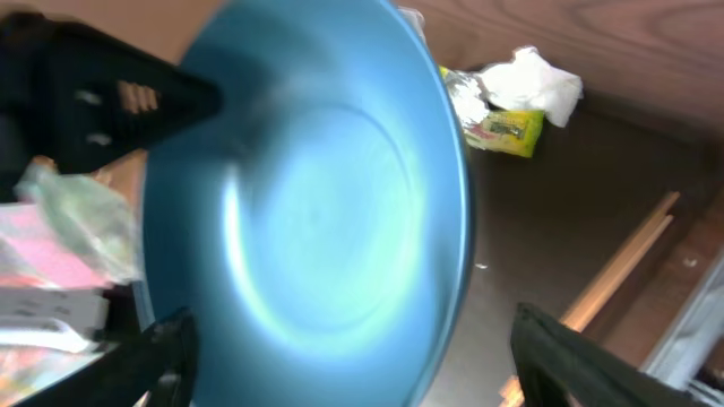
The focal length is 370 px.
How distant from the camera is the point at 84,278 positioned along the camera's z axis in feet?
3.070

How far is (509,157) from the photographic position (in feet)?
1.389

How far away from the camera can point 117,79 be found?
18.0cm

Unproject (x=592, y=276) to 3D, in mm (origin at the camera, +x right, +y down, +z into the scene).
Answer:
(216, 69, 337)

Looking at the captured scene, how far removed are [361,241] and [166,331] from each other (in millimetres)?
87

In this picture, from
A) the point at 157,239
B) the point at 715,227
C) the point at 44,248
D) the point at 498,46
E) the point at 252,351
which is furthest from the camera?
the point at 44,248

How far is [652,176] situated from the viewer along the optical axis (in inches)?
13.54

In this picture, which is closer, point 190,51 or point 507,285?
point 190,51

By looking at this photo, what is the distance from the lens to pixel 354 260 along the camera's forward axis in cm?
15.7

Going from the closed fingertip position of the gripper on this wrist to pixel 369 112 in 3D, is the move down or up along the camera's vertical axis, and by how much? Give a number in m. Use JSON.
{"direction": "up", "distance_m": 0.071}

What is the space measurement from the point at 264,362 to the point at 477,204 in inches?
12.39

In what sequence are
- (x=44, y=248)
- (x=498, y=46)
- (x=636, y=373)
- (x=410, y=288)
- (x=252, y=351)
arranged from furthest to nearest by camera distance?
1. (x=44, y=248)
2. (x=498, y=46)
3. (x=252, y=351)
4. (x=410, y=288)
5. (x=636, y=373)

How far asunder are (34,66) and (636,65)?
51.1cm

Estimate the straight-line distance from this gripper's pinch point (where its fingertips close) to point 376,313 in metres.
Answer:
0.054

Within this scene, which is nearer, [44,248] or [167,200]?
[167,200]

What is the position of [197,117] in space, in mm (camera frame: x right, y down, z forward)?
(-92, -48, 209)

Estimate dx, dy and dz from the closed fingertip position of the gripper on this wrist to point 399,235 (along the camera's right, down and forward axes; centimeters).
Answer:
(1.6, -2.2, 4.7)

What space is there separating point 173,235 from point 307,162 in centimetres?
9.6

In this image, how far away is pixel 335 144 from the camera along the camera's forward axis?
0.166 metres

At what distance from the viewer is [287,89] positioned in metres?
0.188

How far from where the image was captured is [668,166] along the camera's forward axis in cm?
34.0

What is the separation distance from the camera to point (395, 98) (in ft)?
0.436

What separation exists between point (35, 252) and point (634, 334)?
1175 mm

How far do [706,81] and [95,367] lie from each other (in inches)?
19.91

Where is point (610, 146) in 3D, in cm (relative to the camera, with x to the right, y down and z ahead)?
(25.8, -5.7, 37.3)

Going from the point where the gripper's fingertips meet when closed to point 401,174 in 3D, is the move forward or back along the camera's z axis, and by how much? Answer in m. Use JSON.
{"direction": "forward", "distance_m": 0.048}

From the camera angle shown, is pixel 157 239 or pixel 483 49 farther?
pixel 483 49
